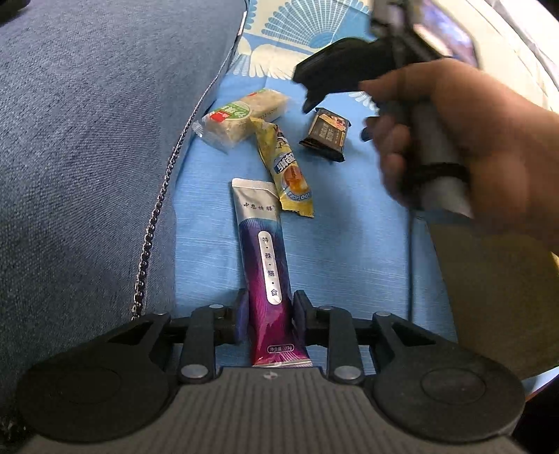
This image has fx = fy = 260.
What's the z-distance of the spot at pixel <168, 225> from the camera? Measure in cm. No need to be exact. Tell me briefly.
Maybe 17 cm.
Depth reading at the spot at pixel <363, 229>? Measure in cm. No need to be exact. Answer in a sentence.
It's about 24 cm away.
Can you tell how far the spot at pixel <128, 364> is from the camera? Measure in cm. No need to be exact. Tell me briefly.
6 cm.
